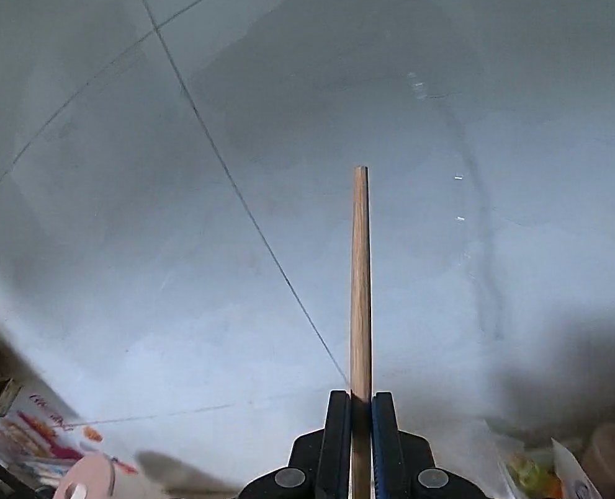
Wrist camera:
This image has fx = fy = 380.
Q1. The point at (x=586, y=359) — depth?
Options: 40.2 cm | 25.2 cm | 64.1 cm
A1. 25.2 cm

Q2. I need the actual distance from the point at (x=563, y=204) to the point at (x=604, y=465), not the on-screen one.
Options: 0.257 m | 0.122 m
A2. 0.257 m

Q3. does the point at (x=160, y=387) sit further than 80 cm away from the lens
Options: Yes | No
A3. No

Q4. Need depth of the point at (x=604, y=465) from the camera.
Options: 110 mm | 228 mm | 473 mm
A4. 228 mm

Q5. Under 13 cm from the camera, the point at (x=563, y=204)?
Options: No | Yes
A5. No

